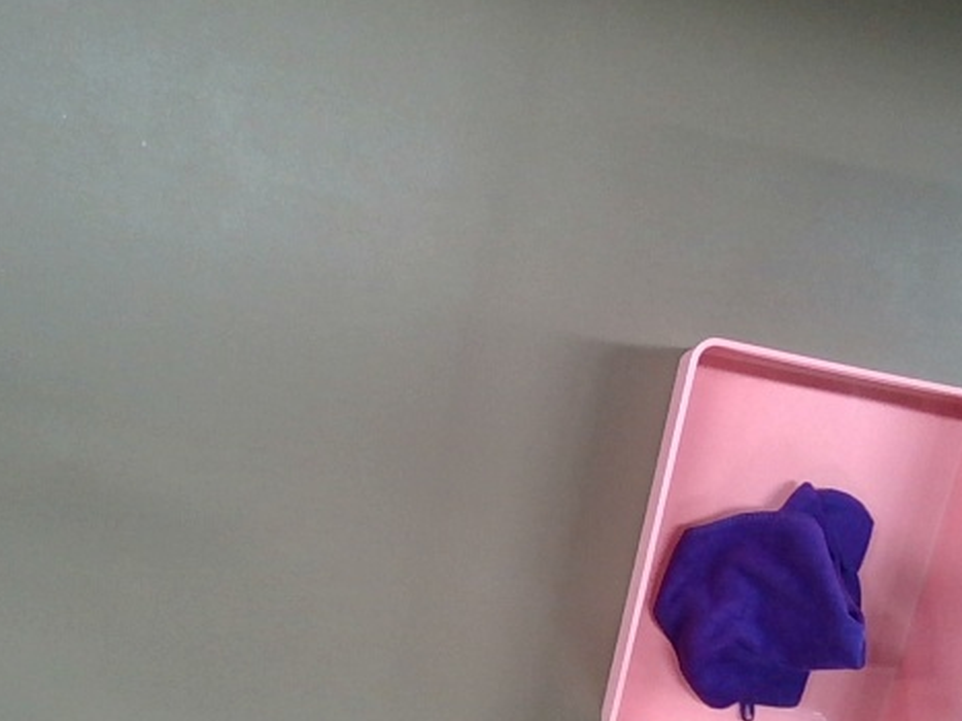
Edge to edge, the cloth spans 0.148 m.
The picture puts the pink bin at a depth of 0.524 m.
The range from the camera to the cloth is 0.576 m.
